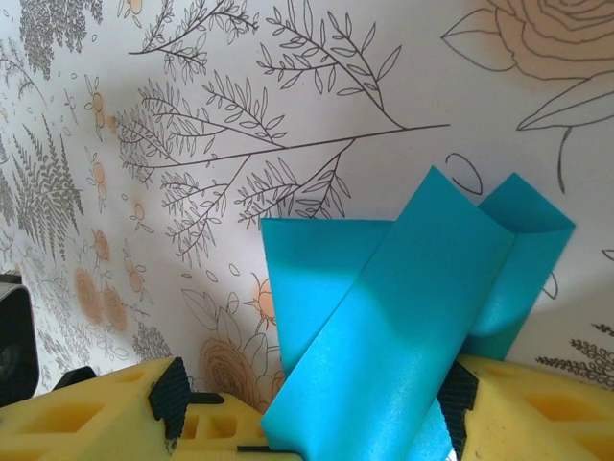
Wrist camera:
The spot at [435, 383] is how far from the camera? Tell me briefly.
8.4 cm or so.
The spot at [493, 260] is how far from the camera? Tell me briefly.
7.5 cm or so.
The spot at [192, 240] is how far from the camera? Tell me briefly.
15.5 cm or so.
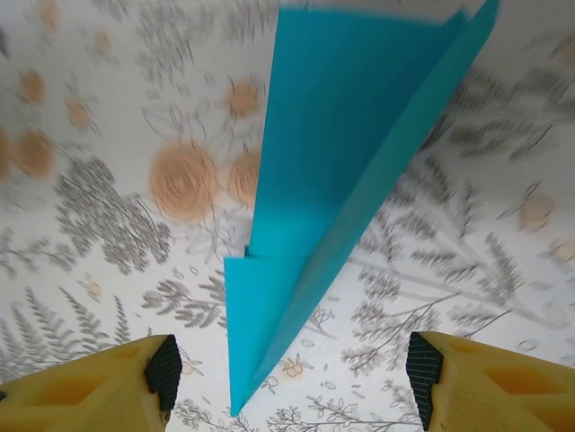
The spot at [455, 70] is how far from the camera? Tell me briefly.
13.9 cm or so.
The spot at [1, 310] is how far from the camera? Tell me briefly.
23.9 cm or so.
The spot at [343, 315] is how far from the camera? Tell me briefly.
16.7 cm or so.
